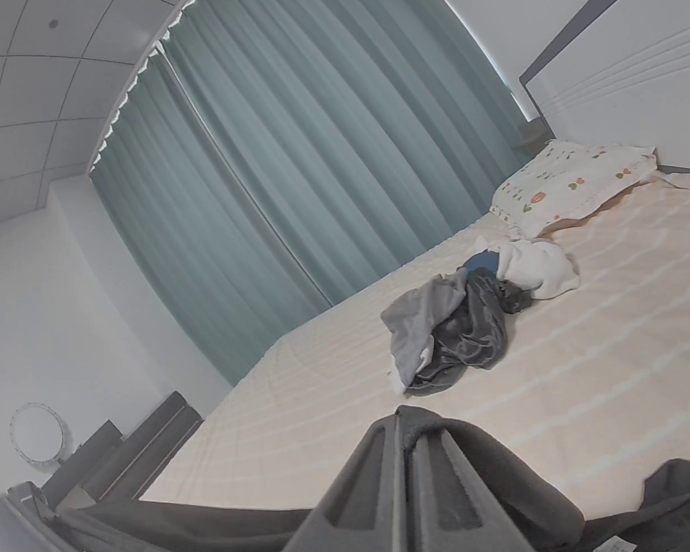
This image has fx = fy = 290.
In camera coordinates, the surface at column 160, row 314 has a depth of 2.704 meters.
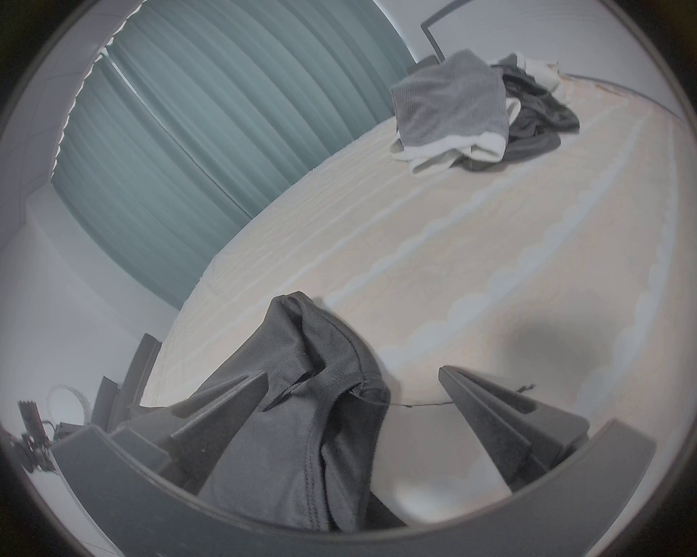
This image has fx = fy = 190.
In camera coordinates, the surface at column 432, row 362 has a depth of 0.092 meters.
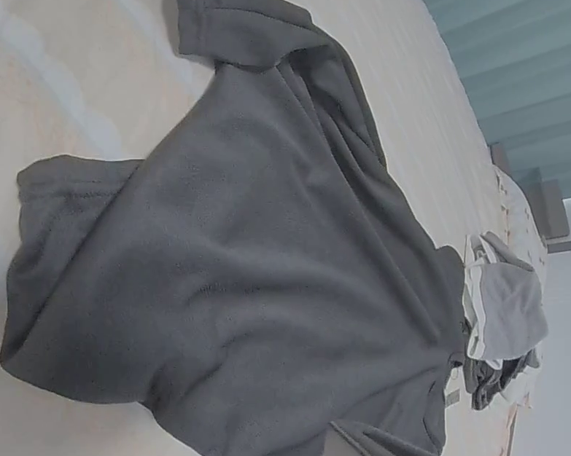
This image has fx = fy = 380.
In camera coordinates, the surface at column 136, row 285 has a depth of 0.147 meters.
